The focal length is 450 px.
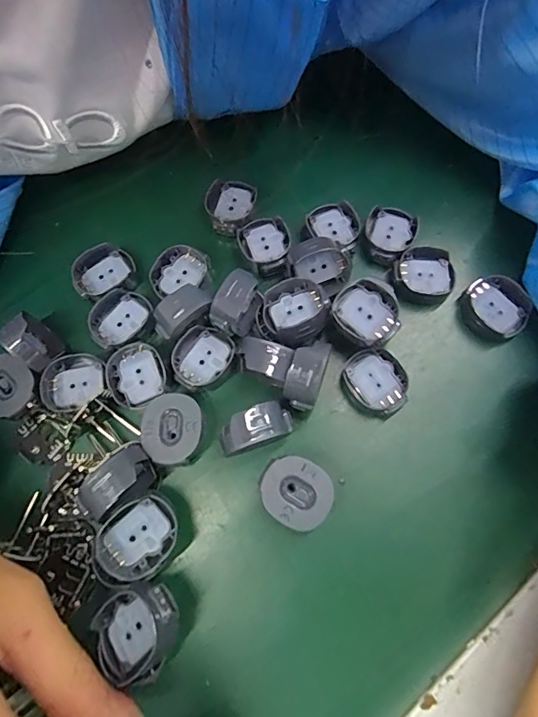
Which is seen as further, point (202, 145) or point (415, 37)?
point (202, 145)

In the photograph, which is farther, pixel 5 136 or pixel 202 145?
pixel 202 145

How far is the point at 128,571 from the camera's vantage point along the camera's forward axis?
182 millimetres

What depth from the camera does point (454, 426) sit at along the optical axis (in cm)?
19.8

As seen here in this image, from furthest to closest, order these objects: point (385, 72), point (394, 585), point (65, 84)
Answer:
point (385, 72)
point (394, 585)
point (65, 84)

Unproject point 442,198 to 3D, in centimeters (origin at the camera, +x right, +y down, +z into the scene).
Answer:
(9.1, -8.4, 22.5)

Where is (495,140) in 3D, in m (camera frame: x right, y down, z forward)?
(0.108, -0.104, 0.200)

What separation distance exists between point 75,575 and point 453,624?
14.6cm

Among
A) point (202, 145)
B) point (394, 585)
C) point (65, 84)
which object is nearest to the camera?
point (65, 84)

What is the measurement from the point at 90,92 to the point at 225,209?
0.254ft

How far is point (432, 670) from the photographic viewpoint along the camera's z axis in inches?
7.04

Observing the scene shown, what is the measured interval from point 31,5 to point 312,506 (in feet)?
0.662

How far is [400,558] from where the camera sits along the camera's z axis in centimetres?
19.0

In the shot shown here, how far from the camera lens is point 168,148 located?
0.254m

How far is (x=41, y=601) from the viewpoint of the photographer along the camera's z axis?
163 millimetres

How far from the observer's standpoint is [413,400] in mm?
200

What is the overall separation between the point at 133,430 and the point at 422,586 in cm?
13.3

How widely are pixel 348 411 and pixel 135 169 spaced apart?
0.595 ft

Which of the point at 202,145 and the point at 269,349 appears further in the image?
the point at 202,145

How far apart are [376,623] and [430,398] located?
3.53 inches

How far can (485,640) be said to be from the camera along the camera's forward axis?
0.589ft

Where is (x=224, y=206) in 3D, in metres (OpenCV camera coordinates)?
(-0.022, -0.078, 0.225)

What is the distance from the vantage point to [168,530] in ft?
0.603
